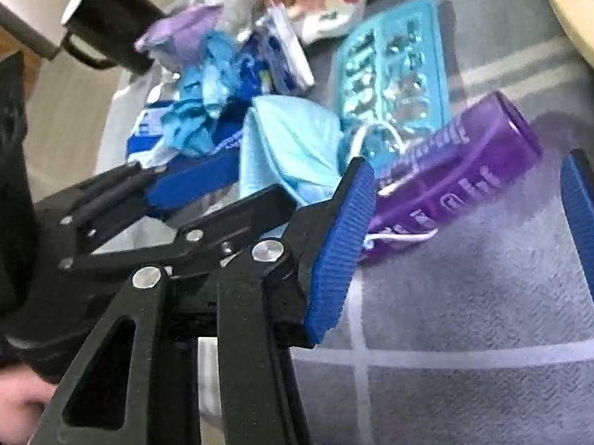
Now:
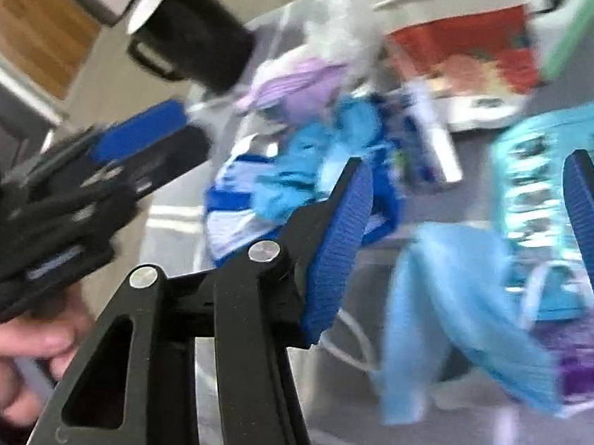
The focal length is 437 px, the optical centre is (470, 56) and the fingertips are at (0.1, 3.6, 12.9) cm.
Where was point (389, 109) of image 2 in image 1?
[257, 37]
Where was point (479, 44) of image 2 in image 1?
out of view
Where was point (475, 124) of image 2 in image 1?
[320, 35]
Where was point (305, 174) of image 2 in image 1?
[194, 101]
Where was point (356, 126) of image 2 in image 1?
[218, 47]
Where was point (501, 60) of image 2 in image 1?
out of view
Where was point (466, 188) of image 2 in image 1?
[319, 91]
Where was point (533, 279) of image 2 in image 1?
[355, 140]
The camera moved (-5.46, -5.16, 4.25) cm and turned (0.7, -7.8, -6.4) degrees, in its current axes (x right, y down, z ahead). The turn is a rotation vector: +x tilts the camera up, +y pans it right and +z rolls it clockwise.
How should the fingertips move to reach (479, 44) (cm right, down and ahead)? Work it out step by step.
Match in image 1: out of view, so can't triangulate
Depth ≈ 21.0 cm
Right of the camera = (x - centre x) · depth / focal length = (479 - 470) · 21.0 / 437 = 0.4 cm
Down from the camera = (y - centre y) · depth / focal length = (44 - 56) · 21.0 / 437 = -0.6 cm
Offset = (right, down, depth) - fingertips = (0.4, -0.6, 21.0) - (0.1, 3.6, 12.9) = (0.3, -4.2, 8.1) cm
Would closing now pinch that exact spot? no
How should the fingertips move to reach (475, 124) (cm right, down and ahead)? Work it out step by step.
Match in image 1: (320, 35)
Lens distortion: small
Corrected for the turn = (320, 35) rotated by (-0.7, 7.8, 6.4) degrees = (387, 28)
Parallax in y = 28 - 124 = -96 px
Pixels from centre = 28 - 56 = -28 px
Depth = (focal length · move down - pixels from centre · move ahead) / parallax = (437 · (-5.16) - (-28) · 4.25) / (-96) = (-2254.92 - (-119)) / (-96) = -2135.92 / (-96) = 22.2 cm
Right of the camera = (x - centre x) · depth / focal length = (475 - 470) · 22.2 / 437 = 0.3 cm
Down from the camera = (y - centre y) · depth / focal length = (124 - 56) · 22.2 / 437 = 3.5 cm
Offset = (right, down, depth) - fingertips = (0.3, 3.5, 22.2) - (0.1, 3.6, 12.9) = (0.2, -0.1, 9.3) cm
Would closing now pinch that exact spot? no
